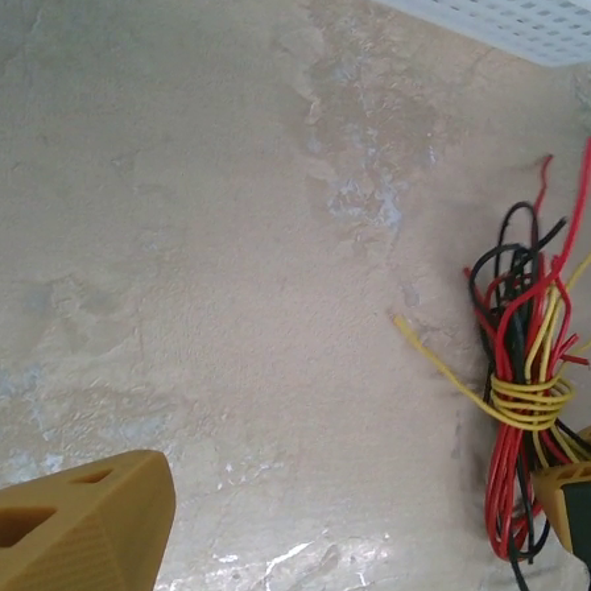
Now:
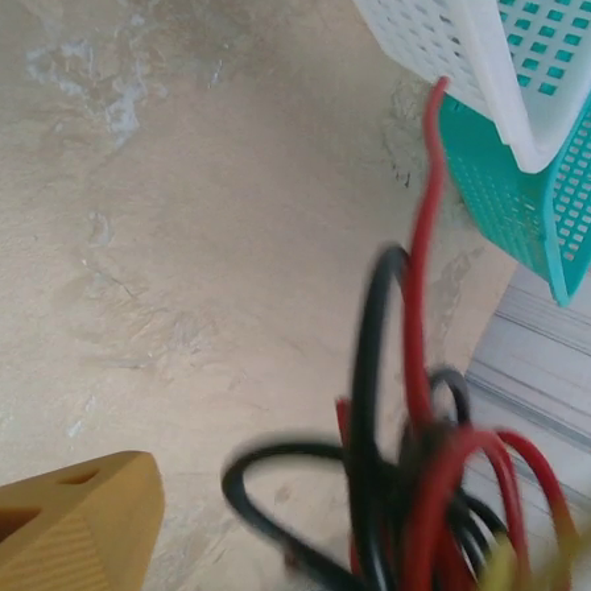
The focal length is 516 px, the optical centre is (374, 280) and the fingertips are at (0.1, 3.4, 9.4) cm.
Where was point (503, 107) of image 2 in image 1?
out of view
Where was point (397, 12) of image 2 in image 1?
[531, 29]
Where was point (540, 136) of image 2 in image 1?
out of view
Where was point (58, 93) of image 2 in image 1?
[350, 217]
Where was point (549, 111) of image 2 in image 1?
out of view
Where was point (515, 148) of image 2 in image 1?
out of view
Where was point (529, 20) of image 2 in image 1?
out of view
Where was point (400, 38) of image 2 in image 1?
[548, 46]
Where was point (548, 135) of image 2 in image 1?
out of view
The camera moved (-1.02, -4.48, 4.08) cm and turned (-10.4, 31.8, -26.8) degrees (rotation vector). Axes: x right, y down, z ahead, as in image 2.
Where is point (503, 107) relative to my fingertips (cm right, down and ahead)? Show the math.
Same point in image 1: out of view, so can't triangulate
Depth ≈ 19.4 cm
Right of the camera = (x - centre x) · depth / focal length = (503 - 374) · 19.4 / 516 = 4.8 cm
Down from the camera = (y - centre y) · depth / focal length = (107 - 280) · 19.4 / 516 = -6.5 cm
From the fingertips = (right, down, depth) - fingertips = (4.8, -6.5, 19.4) - (0.1, 3.4, 9.4) = (4.7, -9.9, 10.0) cm
Between the fingers? no
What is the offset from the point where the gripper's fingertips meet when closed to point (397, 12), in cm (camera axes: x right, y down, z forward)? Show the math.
Same point in image 1: (531, 29)
Lens distortion: small
Without the rotation = (531, 29) rotated by (10.4, -31.8, 26.8) degrees = (371, -36)
Disparity in y = -36 - 12 = -48 px
Pixels from centre = -36 - 280 = -316 px
Depth = (focal length · move down - pixels from centre · move ahead) / disparity = (516 · (-4.48) - (-316) · 4.08) / (-48) = (-2311.68 - (-1289.28)) / (-48) = -1022.4 / (-48) = 21.3 cm
Right of the camera = (x - centre x) · depth / focal length = (397 - 374) · 21.3 / 516 = 0.9 cm
Down from the camera = (y - centre y) · depth / focal length = (12 - 280) · 21.3 / 516 = -11.1 cm
From the fingertips = (right, down, depth) - fingertips = (0.9, -11.1, 21.3) - (0.1, 3.4, 9.4) = (0.8, -14.5, 11.9) cm
Between the fingers? no
